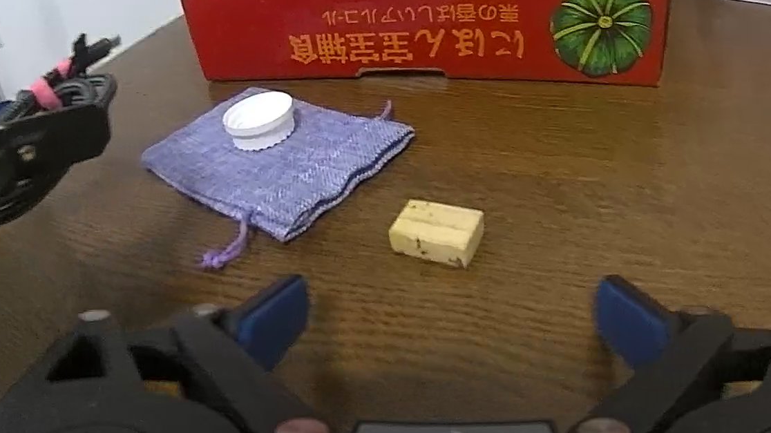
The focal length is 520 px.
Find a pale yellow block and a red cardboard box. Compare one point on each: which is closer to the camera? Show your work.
Pale yellow block: pixel (444, 234), depth ≈ 18.9 cm
Red cardboard box: pixel (597, 22), depth ≈ 27.9 cm
Comparison: 18.9 < 27.9
Closer to the camera: pale yellow block
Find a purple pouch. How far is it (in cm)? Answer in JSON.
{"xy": [282, 187], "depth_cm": 22.9}
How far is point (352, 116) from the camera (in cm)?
28.1
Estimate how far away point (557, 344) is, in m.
0.159
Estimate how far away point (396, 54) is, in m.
0.317
